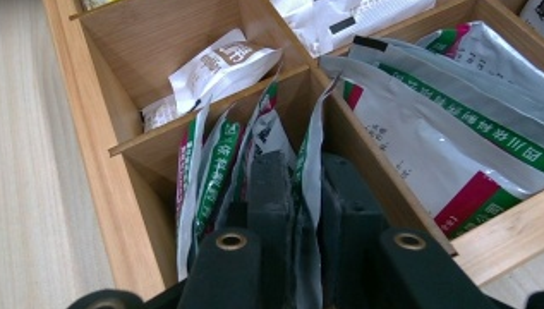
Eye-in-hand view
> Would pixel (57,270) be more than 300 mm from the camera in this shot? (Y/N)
N
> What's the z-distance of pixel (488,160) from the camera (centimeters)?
10.6 cm
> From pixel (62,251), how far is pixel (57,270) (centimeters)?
0.9 cm
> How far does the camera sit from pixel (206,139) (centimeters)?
11.4 cm
